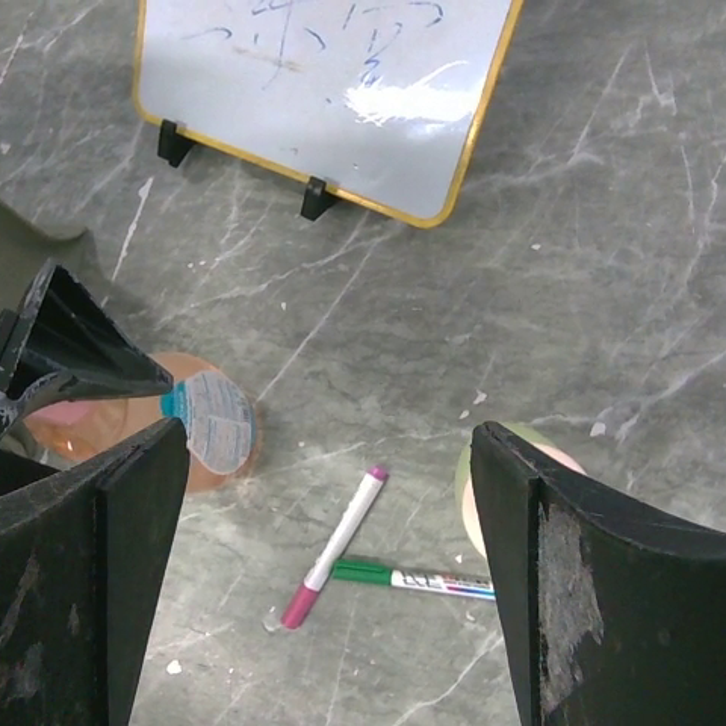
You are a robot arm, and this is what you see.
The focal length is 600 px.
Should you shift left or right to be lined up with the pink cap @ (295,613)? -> Left
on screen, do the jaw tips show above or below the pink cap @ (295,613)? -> Above
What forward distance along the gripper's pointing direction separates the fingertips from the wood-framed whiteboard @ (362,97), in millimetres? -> 322 millimetres
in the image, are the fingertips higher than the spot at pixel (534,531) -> Yes
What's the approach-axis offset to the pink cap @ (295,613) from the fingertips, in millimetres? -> 38 millimetres
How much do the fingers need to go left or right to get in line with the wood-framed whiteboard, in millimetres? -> Right by 9 millimetres
